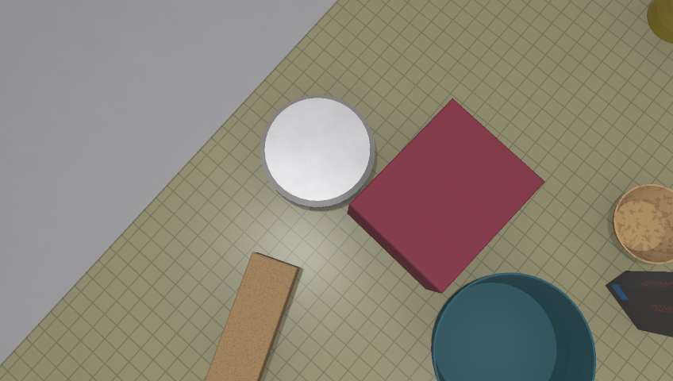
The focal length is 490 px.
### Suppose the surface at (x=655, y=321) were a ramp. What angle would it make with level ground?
90°.

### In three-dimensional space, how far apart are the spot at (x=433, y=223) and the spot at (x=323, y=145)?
98 mm.

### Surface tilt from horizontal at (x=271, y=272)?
0°.

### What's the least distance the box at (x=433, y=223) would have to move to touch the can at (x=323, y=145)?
4 mm.

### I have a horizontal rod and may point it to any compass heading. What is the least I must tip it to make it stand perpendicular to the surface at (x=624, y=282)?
0°.

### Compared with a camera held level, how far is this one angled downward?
81°.

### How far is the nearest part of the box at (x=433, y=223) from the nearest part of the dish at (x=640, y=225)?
69 mm.

